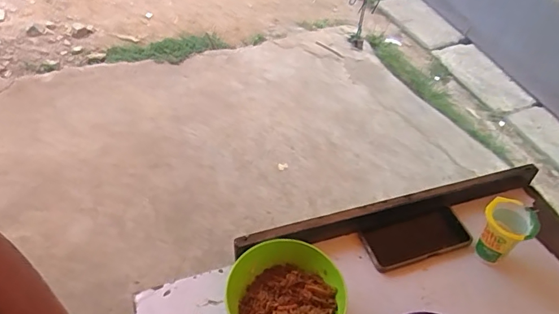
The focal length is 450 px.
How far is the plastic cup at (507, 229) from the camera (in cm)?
67.0
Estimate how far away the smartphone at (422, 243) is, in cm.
71.4
